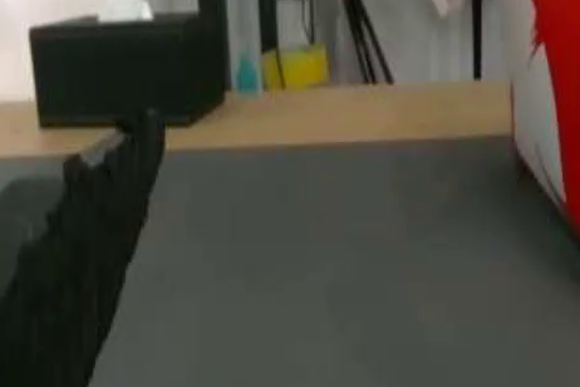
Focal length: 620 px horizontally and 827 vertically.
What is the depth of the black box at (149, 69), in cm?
73.0
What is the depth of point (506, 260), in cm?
39.5
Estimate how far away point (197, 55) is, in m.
0.743
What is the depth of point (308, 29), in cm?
192.6
